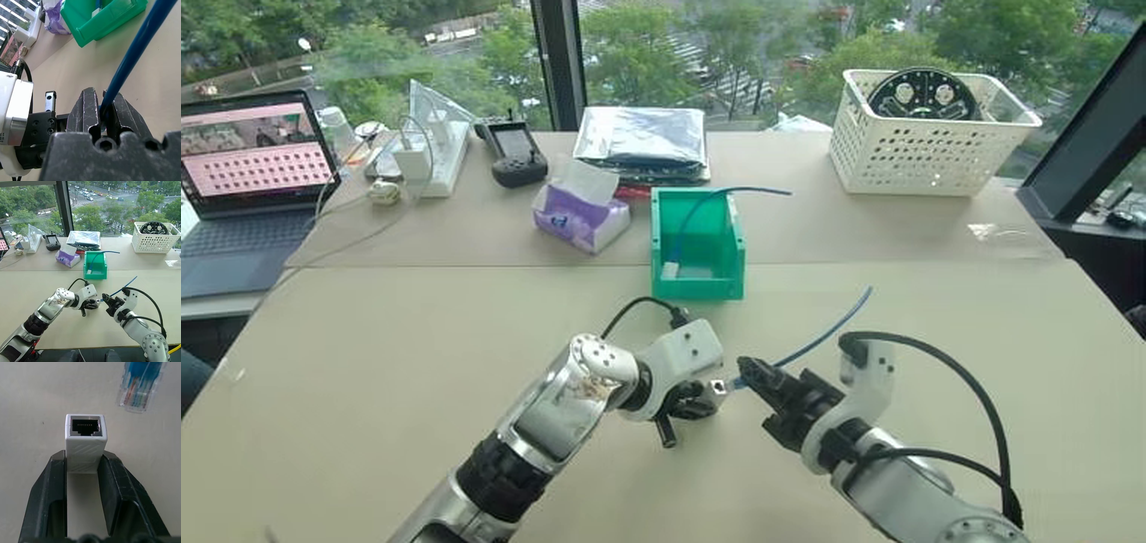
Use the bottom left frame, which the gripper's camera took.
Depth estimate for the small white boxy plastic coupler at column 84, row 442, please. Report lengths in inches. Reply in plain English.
In this image, the depth of the small white boxy plastic coupler at column 84, row 442 is roughly 3.1 in.
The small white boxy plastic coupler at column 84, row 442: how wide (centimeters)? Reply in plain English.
The width across the small white boxy plastic coupler at column 84, row 442 works out to 2.0 cm.
